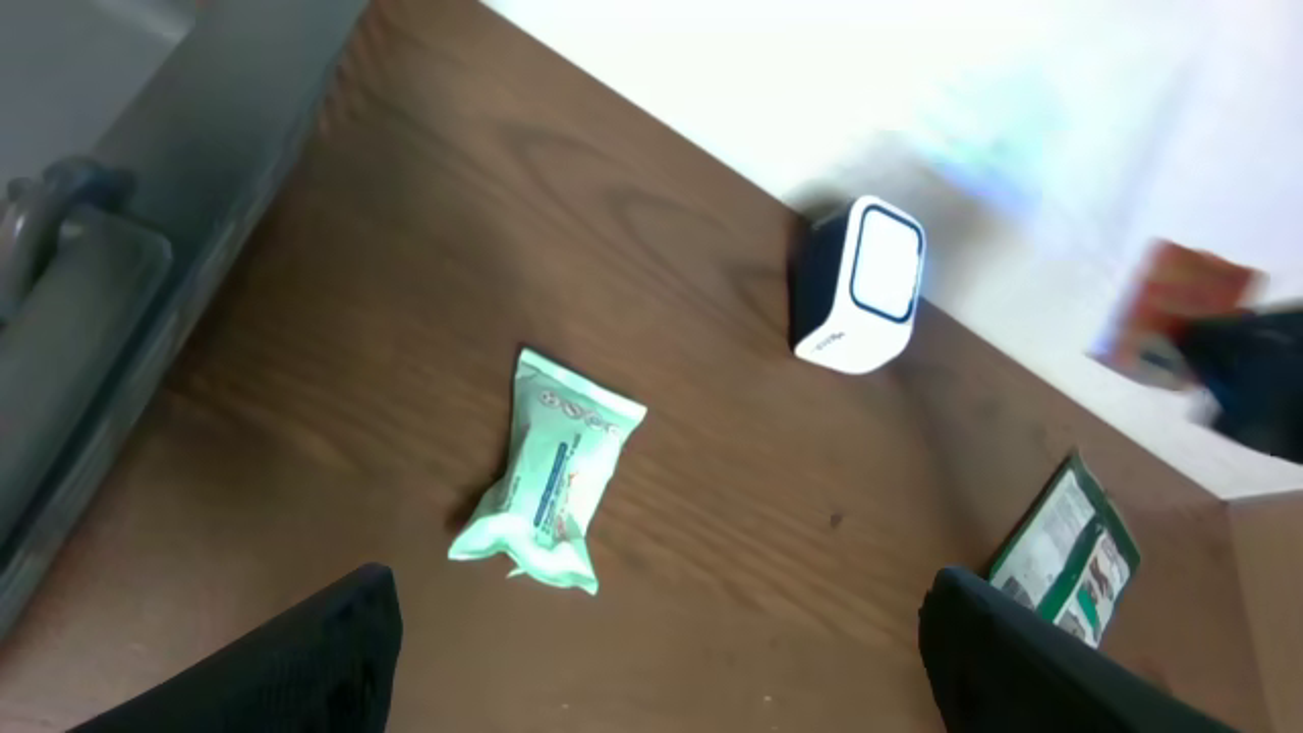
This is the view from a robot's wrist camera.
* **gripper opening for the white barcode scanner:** 102 millimeters
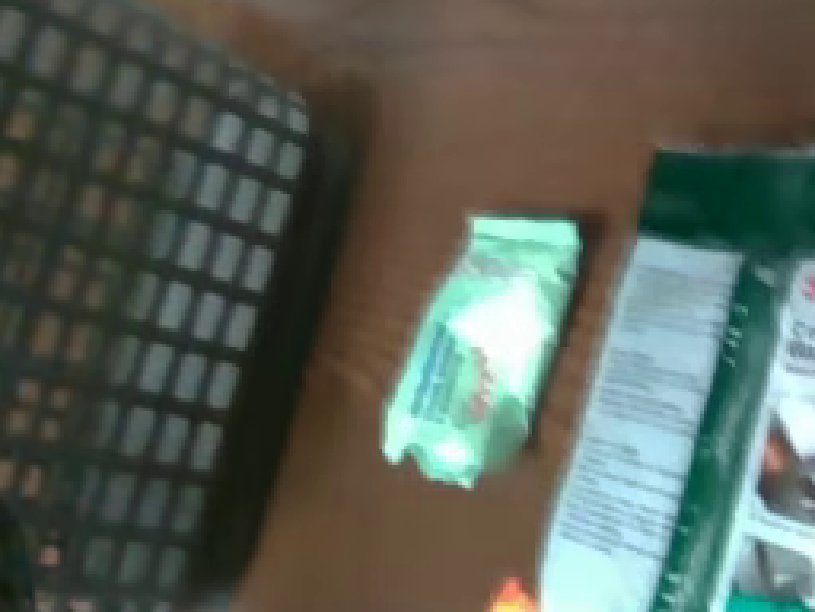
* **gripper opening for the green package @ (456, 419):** 64 millimeters
